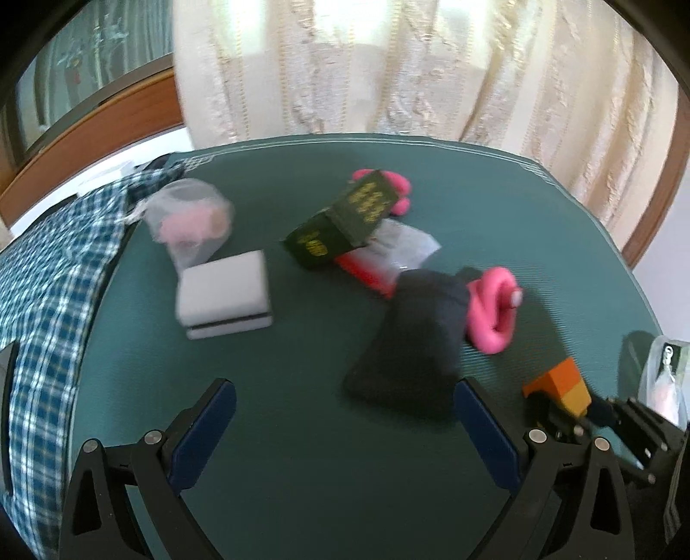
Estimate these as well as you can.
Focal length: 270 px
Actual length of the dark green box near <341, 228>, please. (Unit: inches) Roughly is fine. 4 inches.
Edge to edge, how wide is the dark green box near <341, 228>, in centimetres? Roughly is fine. 3 centimetres.
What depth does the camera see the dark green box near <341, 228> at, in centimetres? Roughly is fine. 15 centimetres.
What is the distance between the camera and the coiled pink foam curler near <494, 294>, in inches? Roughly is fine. 7 inches.
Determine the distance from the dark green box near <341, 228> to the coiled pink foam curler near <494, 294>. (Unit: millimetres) 115 millimetres.
